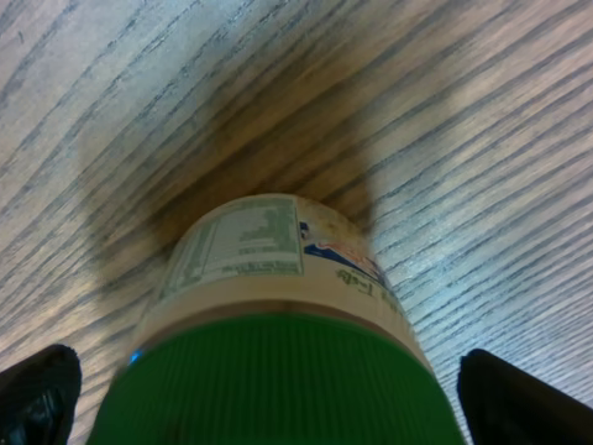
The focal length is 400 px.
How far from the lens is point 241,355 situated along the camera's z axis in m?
0.065

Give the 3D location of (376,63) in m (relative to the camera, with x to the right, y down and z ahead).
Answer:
(0.021, -0.043, 0.109)

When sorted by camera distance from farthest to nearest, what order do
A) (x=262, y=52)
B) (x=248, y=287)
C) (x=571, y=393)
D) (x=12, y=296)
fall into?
(x=571, y=393) > (x=12, y=296) > (x=262, y=52) > (x=248, y=287)

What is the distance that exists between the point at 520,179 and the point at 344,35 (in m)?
0.069

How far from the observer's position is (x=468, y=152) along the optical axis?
0.394ft

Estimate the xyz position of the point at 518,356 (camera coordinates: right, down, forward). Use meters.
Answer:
(0.081, 0.049, 0.151)

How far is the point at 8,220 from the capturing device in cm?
12.0

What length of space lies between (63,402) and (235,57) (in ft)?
0.308

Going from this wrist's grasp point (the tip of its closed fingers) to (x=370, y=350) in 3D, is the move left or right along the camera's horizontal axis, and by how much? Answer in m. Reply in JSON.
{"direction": "right", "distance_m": 0.019}

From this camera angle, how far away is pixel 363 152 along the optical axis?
118mm

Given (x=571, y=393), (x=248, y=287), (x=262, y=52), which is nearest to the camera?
(x=248, y=287)

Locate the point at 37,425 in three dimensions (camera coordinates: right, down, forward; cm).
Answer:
(-5.3, 4.1, 7.8)

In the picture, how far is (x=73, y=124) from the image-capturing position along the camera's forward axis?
11.0cm

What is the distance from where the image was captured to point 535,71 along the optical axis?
0.368 ft

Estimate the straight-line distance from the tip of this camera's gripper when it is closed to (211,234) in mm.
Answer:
36

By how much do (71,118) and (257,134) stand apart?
5.3 centimetres

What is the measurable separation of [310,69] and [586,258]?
10.9 cm

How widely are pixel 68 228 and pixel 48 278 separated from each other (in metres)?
0.021

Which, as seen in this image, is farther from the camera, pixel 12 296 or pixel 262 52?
pixel 12 296

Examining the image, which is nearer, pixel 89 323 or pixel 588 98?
pixel 588 98

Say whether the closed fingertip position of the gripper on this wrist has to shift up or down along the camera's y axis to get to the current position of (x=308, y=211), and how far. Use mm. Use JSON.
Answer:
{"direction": "up", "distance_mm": 37}

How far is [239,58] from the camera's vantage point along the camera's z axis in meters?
0.106

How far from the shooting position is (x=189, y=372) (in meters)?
0.064

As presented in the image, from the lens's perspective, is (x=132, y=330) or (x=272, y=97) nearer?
(x=272, y=97)

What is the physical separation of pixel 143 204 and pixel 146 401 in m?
0.071

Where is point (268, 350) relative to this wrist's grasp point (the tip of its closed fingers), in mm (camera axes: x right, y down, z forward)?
(1, -13, -29)

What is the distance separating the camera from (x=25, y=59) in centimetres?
10.3
